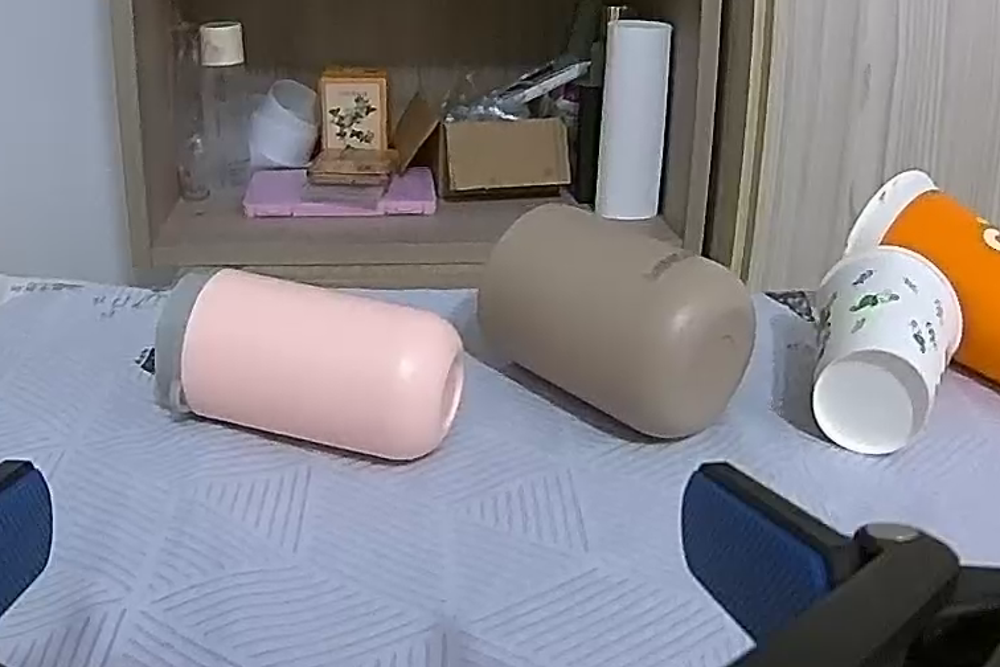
If this shot were printed on clear film and looked at from the front, would the pink cup at [311, 363] appear on the right or left of the white paper cup at [884, 310]? Left.
A lid slides in horizontally and hides the white paper cup at [884, 310] only after hiding the pink cup at [311, 363]. From which side of the image does it enter: left or right? Left.
